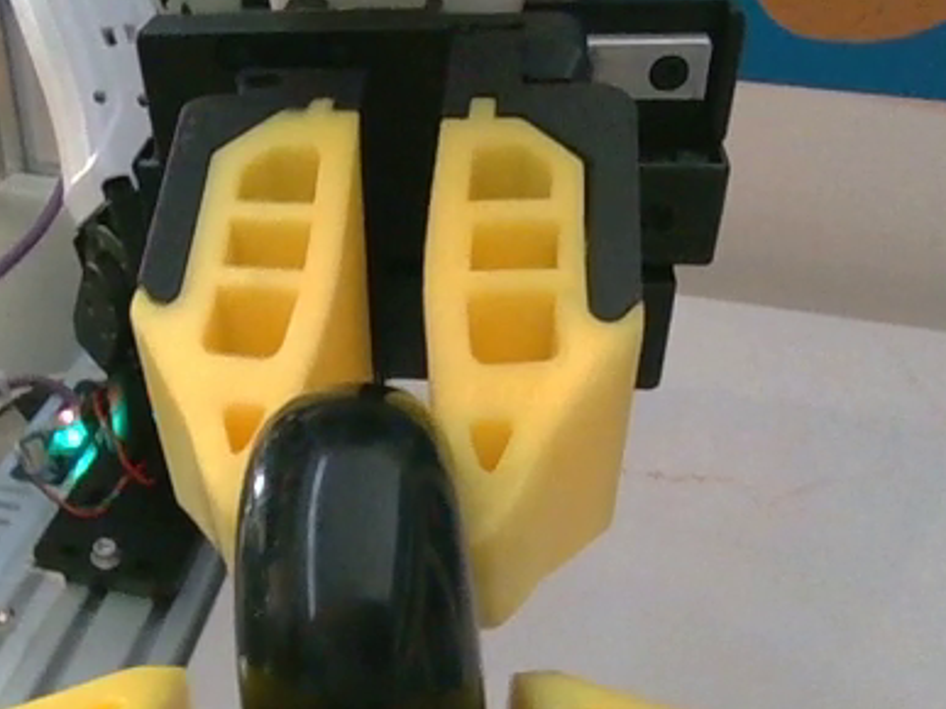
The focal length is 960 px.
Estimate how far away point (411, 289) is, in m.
0.166
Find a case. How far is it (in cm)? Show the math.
Pixel: (367, 690)
Opposite edges: (238, 666), (478, 637)
Apparent size = √((478 - 238)² + (666 - 637)²) = 242 px
True size ≈ 2.0 cm
Distance from the camera = focal length × true size / apparent size = 960 × 2.0 / 242 = 7.9 cm
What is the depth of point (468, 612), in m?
0.080
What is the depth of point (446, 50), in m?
0.144
